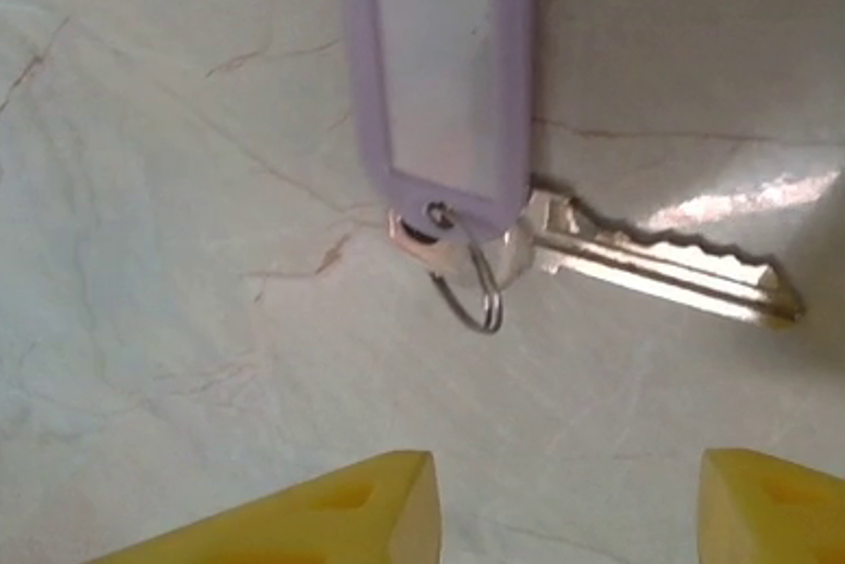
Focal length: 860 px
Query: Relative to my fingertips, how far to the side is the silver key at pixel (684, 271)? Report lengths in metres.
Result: Close to 0.014 metres to the right.
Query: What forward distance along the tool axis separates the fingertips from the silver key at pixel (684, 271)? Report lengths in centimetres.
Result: 1.5 centimetres along the approach axis.
